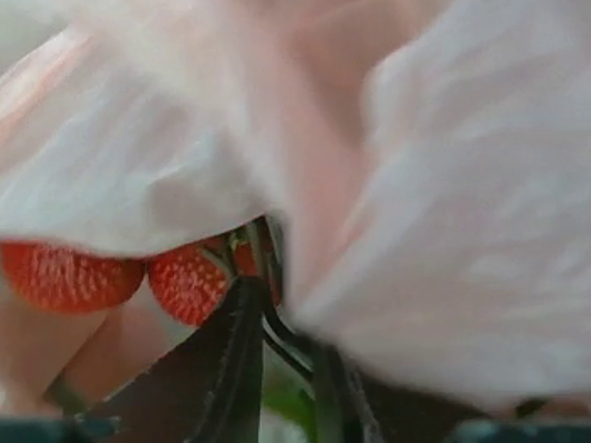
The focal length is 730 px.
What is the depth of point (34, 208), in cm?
14.5
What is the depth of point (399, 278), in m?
0.12
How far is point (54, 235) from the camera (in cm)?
14.6
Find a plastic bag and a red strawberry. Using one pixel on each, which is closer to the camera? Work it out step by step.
Plastic bag: at (205, 12), depth ≈ 12.9 cm
Red strawberry: at (71, 283), depth ≈ 15.5 cm
Comparison: 12.9 < 15.5
Closer: plastic bag
